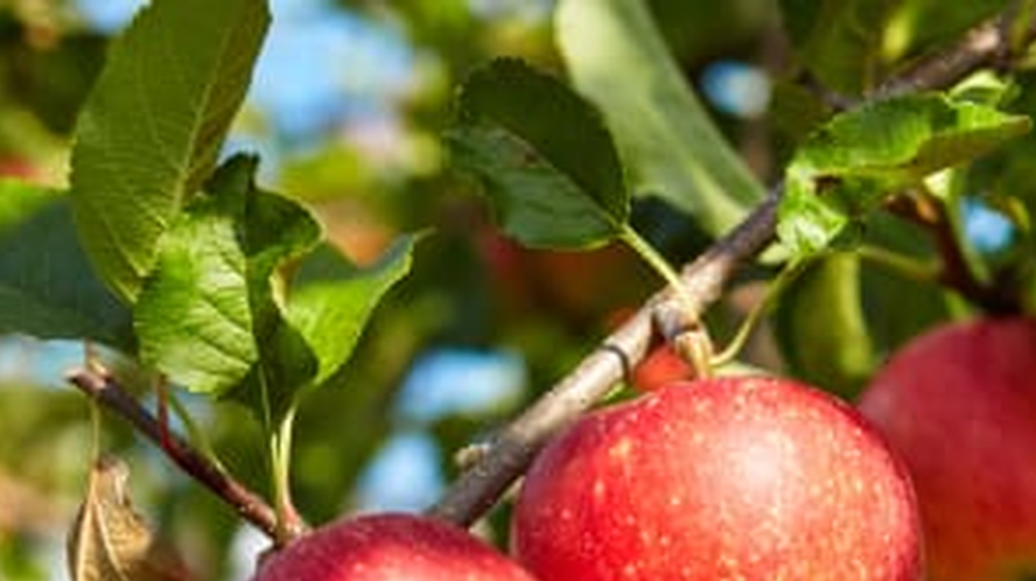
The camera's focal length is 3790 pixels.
<question>is the camera less than 100 cm away from the thin twig at pixel (176, 449)
Yes or no?</question>
<answer>yes</answer>
<question>is the camera less than 130 cm away from the surface at (1006, 397)
Yes or no?</question>
<answer>yes</answer>
<question>is the camera less than 200 cm away from the surface at (694, 463)
Yes or no?</question>
<answer>yes</answer>
<question>is the camera less than 160 cm away from the surface at (1009, 523)
Yes or no?</question>
<answer>yes</answer>
<question>is the camera less than 33 cm away from the surface at (985, 372)
Yes or no?</question>
<answer>no</answer>
<question>If you measured straight from the thin twig at pixel (176, 449) to the surface at (1009, 523) with a ruler, what would you get?</question>
<answer>20.2 cm</answer>
<question>If you stretched a string from the surface at (985, 372) straight to the surface at (694, 463), how long would it be?</question>
<answer>14.2 cm</answer>
